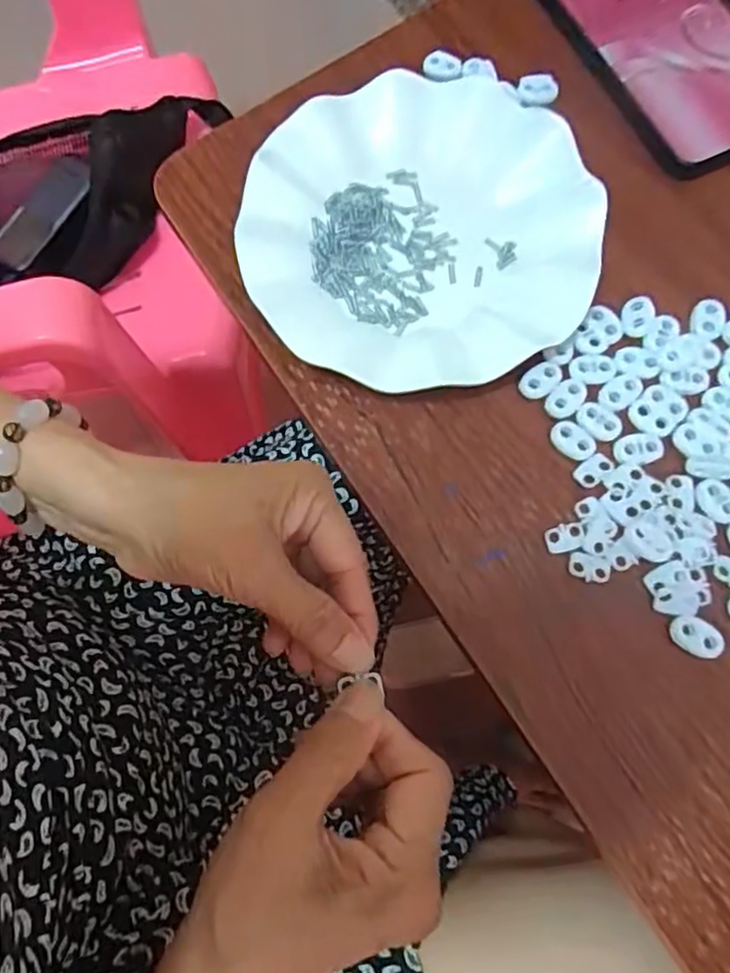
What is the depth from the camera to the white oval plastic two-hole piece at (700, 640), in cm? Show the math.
Edge pixels: (669, 624), (724, 651)
Real size across the line of sight ≈ 2.8 cm
Size in pixels = √((724 - 669)² + (651 - 624)²) = 61 px
Focal length ≈ 660 px
Depth = focal length × real size / size in pixels = 660 × 2.8 / 61 = 30.3 cm
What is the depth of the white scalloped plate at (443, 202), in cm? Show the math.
Edge pixels: (234, 225), (607, 225)
Real size across the line of sight ≈ 20.1 cm
Size in pixels = 607 - 234 = 373 px
Depth = focal length × real size / size in pixels = 660 × 20.1 / 373 = 35.6 cm
